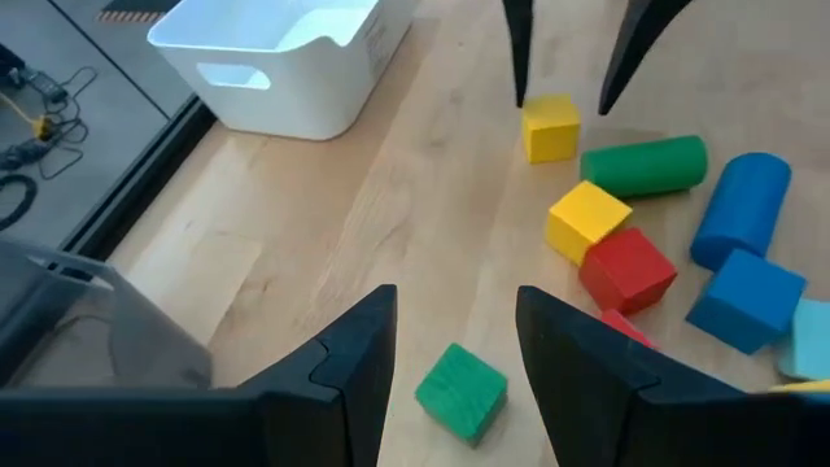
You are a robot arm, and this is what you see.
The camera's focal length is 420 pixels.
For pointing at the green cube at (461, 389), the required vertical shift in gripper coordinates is down.
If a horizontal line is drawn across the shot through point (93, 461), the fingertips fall above it.
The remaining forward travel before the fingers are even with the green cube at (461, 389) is 4.7 cm.
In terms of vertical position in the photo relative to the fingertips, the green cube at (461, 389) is further down.
